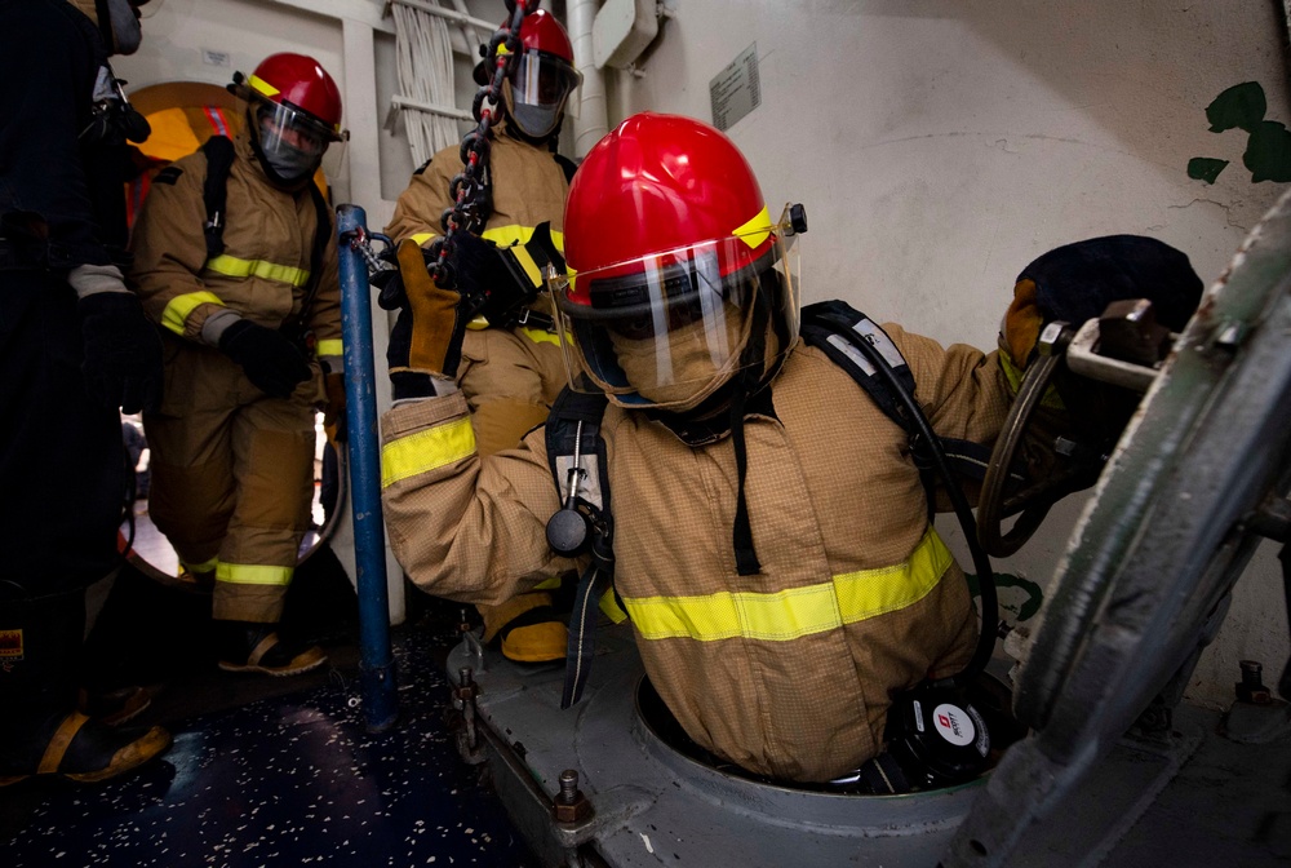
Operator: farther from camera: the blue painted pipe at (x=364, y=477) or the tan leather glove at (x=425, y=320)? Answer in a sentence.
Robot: It's the blue painted pipe.
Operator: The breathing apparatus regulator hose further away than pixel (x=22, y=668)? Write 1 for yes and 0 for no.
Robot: 0
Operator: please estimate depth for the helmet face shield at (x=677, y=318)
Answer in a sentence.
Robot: The depth is 0.94 meters.
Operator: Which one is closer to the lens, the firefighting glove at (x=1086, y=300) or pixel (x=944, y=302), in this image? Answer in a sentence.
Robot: I'd say the firefighting glove at (x=1086, y=300).
